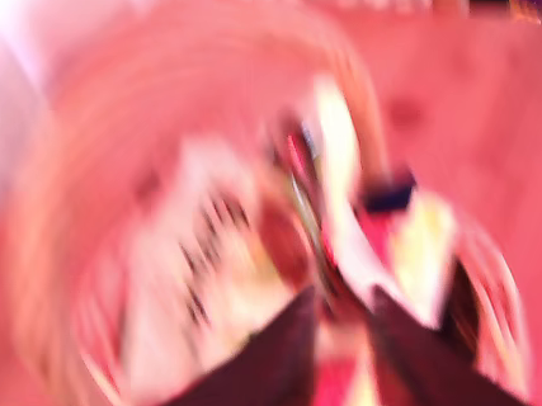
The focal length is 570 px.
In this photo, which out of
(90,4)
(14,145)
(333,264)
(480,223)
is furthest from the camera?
(90,4)

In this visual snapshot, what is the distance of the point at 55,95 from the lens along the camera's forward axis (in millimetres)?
675

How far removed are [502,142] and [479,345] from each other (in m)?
0.25

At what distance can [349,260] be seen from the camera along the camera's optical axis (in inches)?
9.27

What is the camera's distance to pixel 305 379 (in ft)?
0.38

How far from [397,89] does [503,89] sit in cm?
9.4

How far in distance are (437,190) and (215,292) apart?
23.3 centimetres

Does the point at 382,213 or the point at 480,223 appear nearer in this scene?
the point at 382,213

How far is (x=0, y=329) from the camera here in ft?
1.56

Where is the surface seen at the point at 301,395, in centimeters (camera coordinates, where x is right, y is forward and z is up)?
(0.6, 11.2, -3.7)

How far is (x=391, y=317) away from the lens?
11.1 cm

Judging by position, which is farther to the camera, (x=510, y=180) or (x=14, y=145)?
(x=14, y=145)

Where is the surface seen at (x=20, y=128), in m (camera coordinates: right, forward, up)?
(-0.221, 0.533, 0.067)

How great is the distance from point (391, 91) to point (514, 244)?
19.8cm

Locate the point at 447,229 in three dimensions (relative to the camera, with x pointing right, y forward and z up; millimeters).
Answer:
(81, 258, -12)

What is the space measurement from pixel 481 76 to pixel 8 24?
1.560 ft

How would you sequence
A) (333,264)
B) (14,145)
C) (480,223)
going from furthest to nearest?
(14,145) → (480,223) → (333,264)

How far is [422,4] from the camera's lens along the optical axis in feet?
1.97

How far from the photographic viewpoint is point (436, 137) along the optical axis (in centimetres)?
47.0

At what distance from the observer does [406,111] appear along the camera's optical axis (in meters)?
0.50

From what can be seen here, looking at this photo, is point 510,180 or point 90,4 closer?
point 510,180

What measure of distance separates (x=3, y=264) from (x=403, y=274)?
0.40m

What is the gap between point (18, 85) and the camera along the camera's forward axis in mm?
522
